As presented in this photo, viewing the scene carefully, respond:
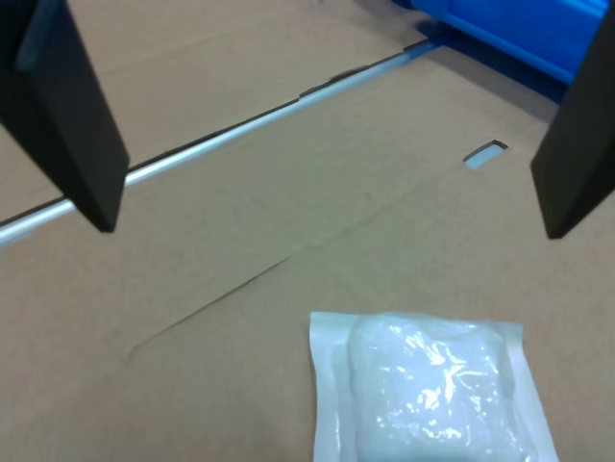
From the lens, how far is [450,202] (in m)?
0.258

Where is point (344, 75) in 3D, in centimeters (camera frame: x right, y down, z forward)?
(1.9, -8.4, 32.5)

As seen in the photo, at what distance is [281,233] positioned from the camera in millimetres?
239

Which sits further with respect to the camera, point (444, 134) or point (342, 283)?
point (444, 134)

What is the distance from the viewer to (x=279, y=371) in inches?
7.68

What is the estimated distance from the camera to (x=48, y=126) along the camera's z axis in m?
0.090

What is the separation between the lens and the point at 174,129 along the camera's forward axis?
0.924ft

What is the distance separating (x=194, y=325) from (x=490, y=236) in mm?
125

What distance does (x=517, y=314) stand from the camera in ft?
0.716

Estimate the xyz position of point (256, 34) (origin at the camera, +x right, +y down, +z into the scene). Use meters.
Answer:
(-0.032, -0.115, 0.349)

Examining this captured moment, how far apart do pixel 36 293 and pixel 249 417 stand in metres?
0.089

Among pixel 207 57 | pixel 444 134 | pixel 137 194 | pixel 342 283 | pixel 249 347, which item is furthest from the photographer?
pixel 207 57

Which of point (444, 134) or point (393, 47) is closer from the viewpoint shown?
point (444, 134)

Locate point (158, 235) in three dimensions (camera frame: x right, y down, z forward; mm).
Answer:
(-60, 2, 234)

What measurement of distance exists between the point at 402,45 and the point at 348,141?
0.101m

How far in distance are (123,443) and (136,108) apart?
0.561 ft

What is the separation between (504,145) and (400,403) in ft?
0.566

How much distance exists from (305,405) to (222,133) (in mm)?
147

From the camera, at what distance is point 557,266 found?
236 mm

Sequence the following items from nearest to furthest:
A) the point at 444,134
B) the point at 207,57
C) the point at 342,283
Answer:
the point at 342,283
the point at 444,134
the point at 207,57

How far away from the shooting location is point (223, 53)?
0.333 m

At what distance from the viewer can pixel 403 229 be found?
24.5cm
